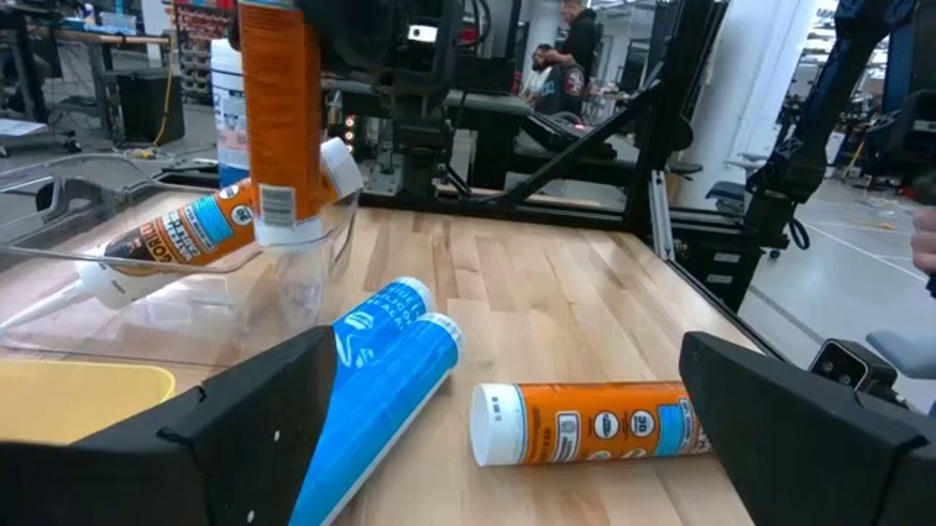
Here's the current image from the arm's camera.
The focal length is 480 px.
**Question:** How much space is there between your fingertips and the orange label near column 600, row 421? I need it in centimetres.
**Answer:** 19.8

